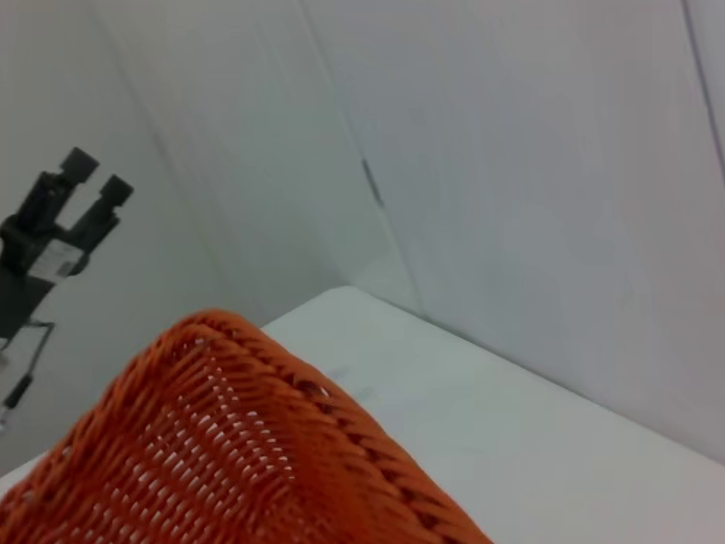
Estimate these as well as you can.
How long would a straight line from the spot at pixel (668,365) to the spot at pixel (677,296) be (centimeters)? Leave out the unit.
5.8
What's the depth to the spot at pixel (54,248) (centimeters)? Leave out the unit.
62.8
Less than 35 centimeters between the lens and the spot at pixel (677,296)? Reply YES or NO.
NO
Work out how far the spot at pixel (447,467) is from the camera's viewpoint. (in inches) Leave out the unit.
23.7
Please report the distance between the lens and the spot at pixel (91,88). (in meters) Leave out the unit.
1.300
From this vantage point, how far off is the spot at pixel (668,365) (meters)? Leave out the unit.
0.509
